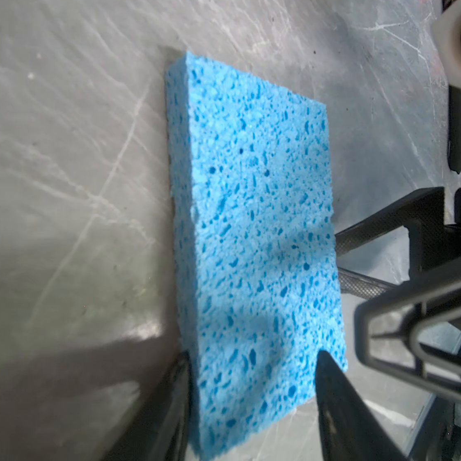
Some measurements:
I need the distance between the fingertips and the blue sponge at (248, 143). I need it in centimeters. Answer: 7.3 centimetres
